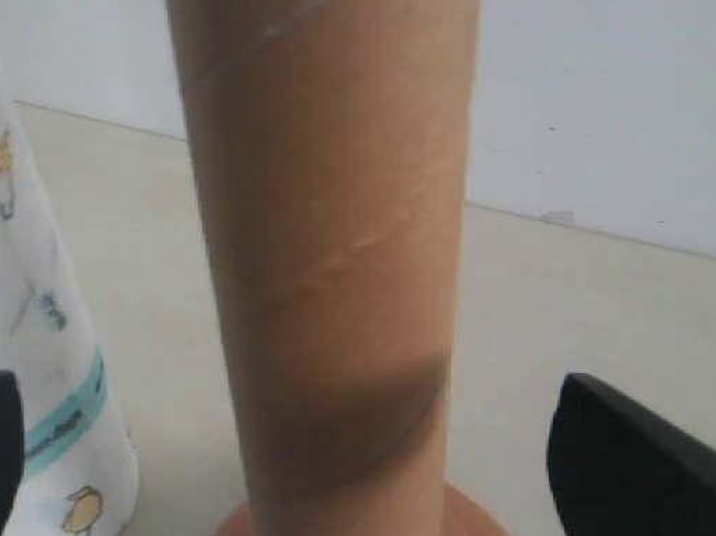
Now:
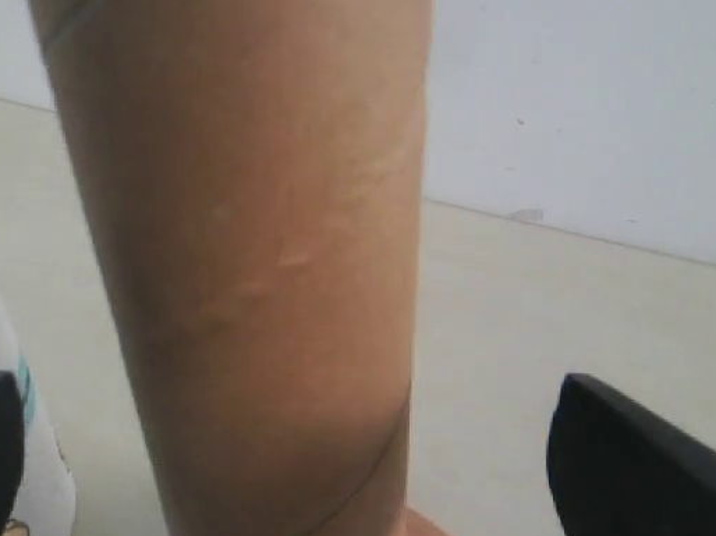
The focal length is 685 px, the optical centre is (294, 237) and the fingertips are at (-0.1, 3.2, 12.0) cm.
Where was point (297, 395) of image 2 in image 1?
[362, 351]
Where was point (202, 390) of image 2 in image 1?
[284, 347]
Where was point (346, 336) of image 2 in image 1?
[401, 303]
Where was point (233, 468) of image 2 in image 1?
[305, 413]
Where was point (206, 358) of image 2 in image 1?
[290, 320]
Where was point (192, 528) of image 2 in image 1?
[266, 468]
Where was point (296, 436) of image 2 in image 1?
[357, 386]
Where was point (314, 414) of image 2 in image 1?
[374, 367]
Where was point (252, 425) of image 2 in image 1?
[323, 376]
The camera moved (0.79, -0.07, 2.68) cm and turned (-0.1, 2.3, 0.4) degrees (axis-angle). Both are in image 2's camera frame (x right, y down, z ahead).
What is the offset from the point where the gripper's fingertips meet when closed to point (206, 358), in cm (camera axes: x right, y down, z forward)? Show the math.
Match in image 1: (290, 320)
Lens distortion: small
With the camera's turn undone = (290, 320) rotated by (0.1, -2.3, -0.4) degrees = (263, 319)
Disparity in x = 263 - 206 = 57 px
Pixels from centre = 263 - 294 = -31 px
Depth = (focal length * move right - pixels from centre * move ahead) / disparity = (685 * 0.79 - (-31) * 2.68) / 57 = (541.15 - (-83.08)) / 57 = 624.23 / 57 = 11.0 cm
Right of the camera = (x - centre x) * depth / focal length = (206 - 294) * 11.0 / 685 = -1.4 cm
Down from the camera = (y - centre y) * depth / focal length = (358 - 237) * 11.0 / 685 = 1.9 cm
Offset = (right, down, depth) - fingertips = (-1.4, 1.9, 11.0) - (-0.1, 3.2, 12.0) = (-1.3, -1.3, -1.0) cm
Is that point where the fingertips would close? maybe
